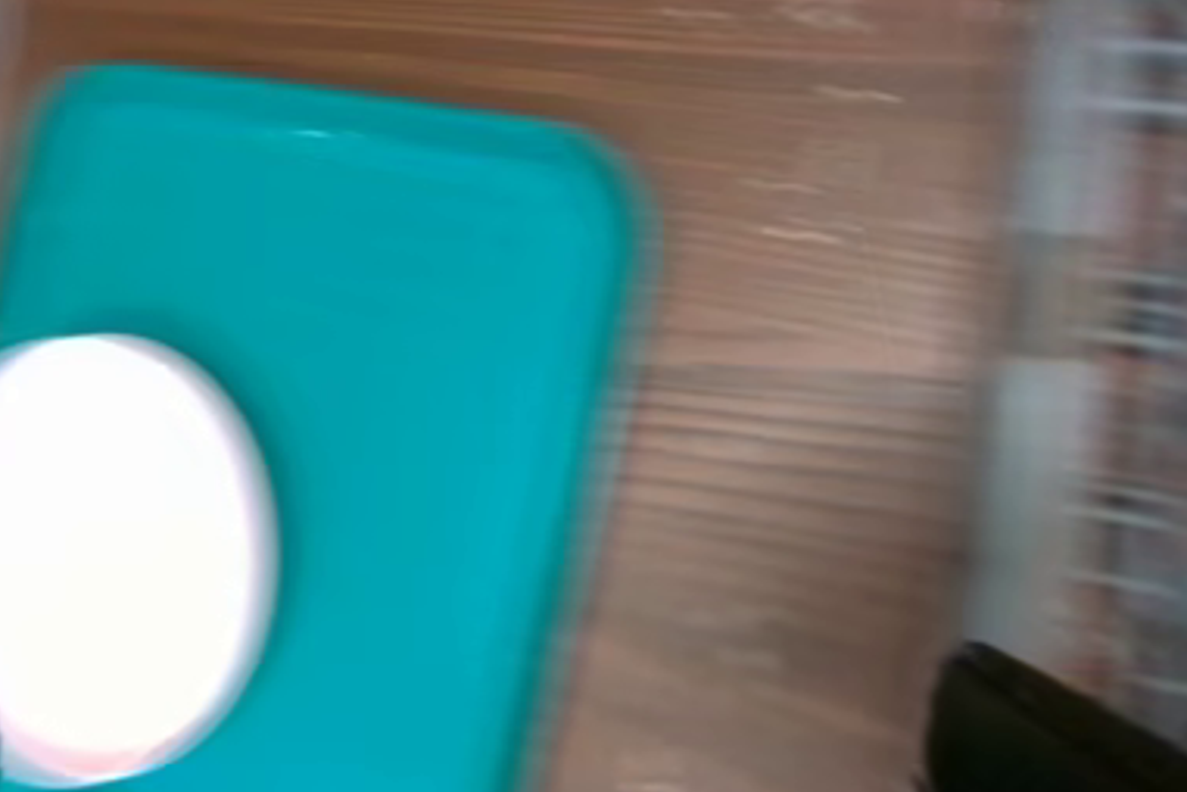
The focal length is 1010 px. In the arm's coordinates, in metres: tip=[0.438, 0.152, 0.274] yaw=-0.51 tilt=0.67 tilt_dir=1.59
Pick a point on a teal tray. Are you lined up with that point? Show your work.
Teal tray: at (372, 247)
Going straight down, the gripper lands at: (756, 529)
Error right in the image ≈ -0.150 m
Error up in the image ≈ 0.110 m
Image right, in the arm's axes = (cos(yaw), sin(yaw)) = (cos(-0.51), sin(-0.51)) = (0.873, -0.488)
Image up, in the arm's axes = (-sin(yaw), cos(yaw)) = (0.488, 0.873)
Move = error right × image right + error up × image up = -0.150 × (0.873, -0.488) + 0.110 × (0.488, 0.873) = (-0.077, 0.169) m
Goal = tip + move = (0.438, 0.152) + (-0.077, 0.169) = (0.361, 0.321) m
Distance to move = √((-0.077)² + 0.169²) = 0.186 m
Lined up (within 0.02 m)? 0.186 ≥ 0.02, so no
